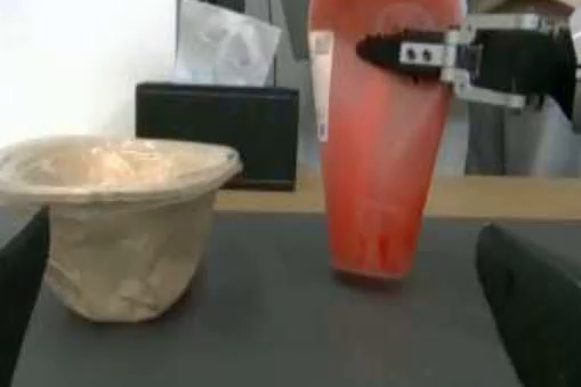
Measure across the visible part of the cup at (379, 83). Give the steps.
Physical size: about 8.2 cm
Edge pixels: (313, 83), (440, 83)
Apparent size = 440 - 313 = 127 px
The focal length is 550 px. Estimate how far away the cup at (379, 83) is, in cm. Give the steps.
Distance = focal length * physical size / apparent size = 550 * 8.2 / 127 = 35.5 cm
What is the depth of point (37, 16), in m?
0.803
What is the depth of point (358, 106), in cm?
35.9
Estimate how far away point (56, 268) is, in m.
0.295
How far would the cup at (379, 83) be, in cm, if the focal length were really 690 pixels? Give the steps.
Distance = focal length * physical size / apparent size = 690 * 8.2 / 127 = 44.6 cm
